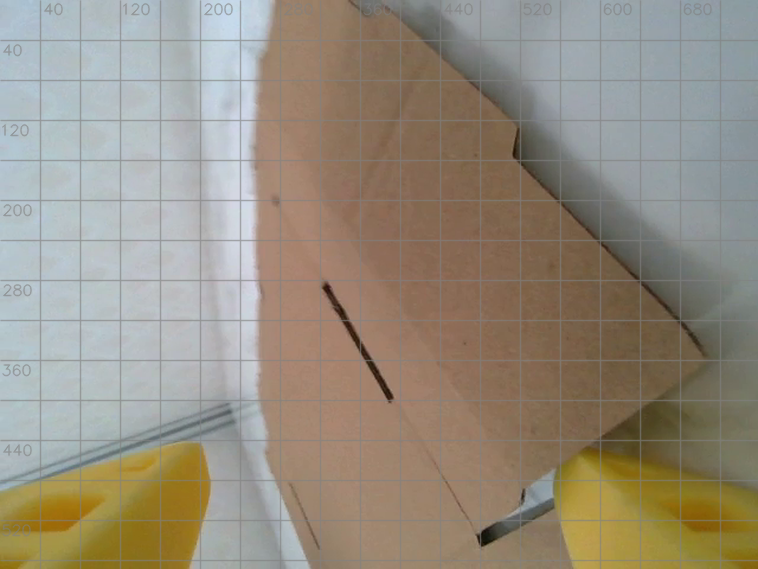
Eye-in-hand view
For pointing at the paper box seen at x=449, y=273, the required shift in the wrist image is up.
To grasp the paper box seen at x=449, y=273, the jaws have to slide right.
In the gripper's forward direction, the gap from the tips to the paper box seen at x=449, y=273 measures 1.9 inches.
